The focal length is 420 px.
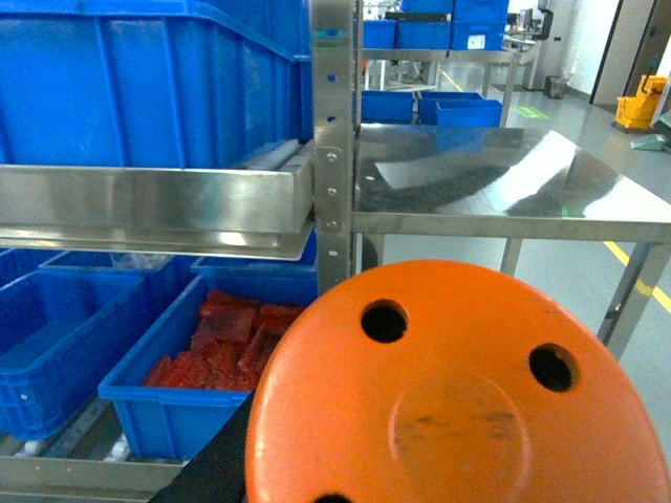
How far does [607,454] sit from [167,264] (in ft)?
4.120

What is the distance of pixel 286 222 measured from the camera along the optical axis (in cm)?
46.1

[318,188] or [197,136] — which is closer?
[197,136]

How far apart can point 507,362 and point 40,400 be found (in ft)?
3.089

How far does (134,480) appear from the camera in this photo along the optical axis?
29.78 inches

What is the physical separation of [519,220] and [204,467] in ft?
2.200

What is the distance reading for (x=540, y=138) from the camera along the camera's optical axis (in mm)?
1083

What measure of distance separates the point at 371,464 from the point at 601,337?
884 mm

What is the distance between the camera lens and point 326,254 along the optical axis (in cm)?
63.3

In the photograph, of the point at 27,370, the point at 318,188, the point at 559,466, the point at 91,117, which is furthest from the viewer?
the point at 27,370

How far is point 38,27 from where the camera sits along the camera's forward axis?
1.308 ft

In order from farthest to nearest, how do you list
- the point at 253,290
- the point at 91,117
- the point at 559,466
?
the point at 253,290
the point at 91,117
the point at 559,466

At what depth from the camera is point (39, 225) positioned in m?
0.478

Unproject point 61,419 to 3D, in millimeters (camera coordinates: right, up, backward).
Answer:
(-554, -311, -823)

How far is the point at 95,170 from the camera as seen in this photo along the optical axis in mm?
438

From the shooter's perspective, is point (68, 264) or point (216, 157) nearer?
point (216, 157)

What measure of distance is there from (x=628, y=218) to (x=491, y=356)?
0.726 m

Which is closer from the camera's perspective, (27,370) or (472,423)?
(472,423)

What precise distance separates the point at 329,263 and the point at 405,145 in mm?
510

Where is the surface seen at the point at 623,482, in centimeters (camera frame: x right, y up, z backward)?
(4.5, -3.6, -6.8)

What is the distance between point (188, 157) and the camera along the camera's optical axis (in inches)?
17.56

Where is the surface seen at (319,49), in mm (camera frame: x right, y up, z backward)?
(-28, 249, -491)

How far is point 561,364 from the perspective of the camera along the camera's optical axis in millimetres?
84
